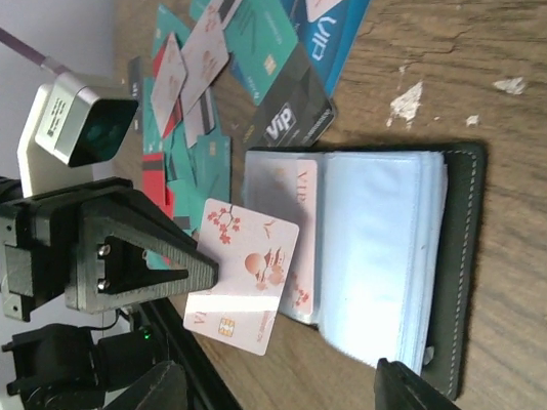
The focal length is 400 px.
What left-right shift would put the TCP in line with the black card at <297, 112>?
10 mm right
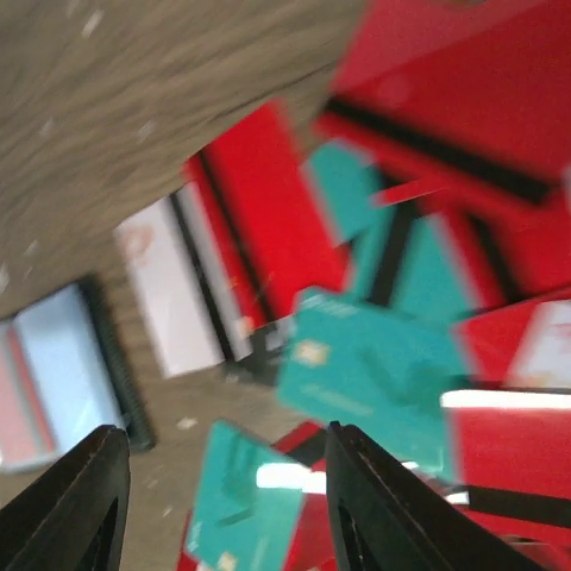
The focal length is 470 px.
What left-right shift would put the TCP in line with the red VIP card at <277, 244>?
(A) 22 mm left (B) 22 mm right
(B) 22 mm right
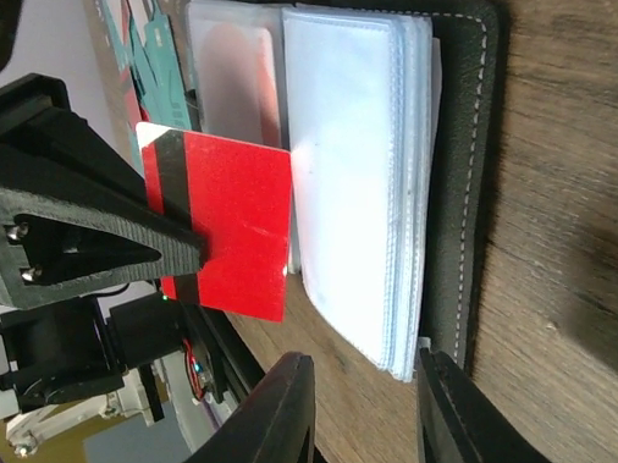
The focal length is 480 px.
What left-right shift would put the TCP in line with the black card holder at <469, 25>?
20 mm right
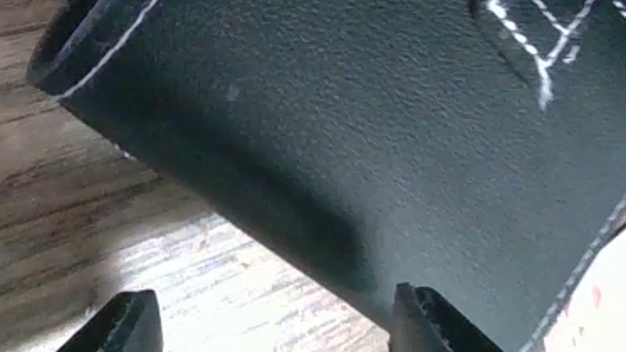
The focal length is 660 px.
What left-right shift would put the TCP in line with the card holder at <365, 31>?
12 mm right
